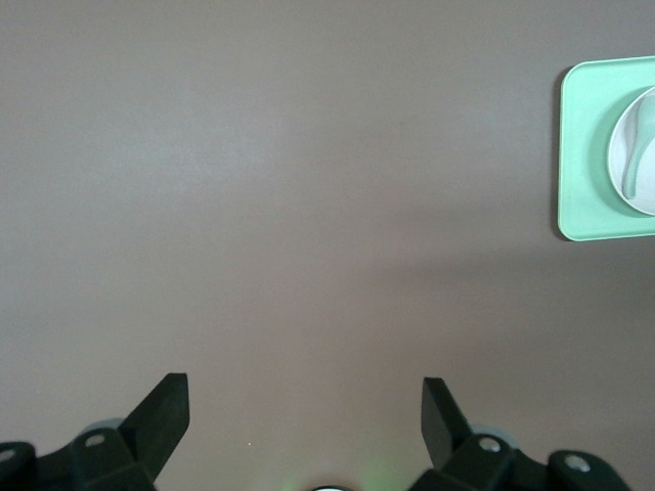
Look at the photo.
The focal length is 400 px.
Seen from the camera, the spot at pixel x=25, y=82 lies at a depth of 23 inches.
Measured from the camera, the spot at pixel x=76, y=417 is 27 inches away.
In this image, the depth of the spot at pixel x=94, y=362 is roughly 26 inches.
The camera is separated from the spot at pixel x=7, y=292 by 25 inches.
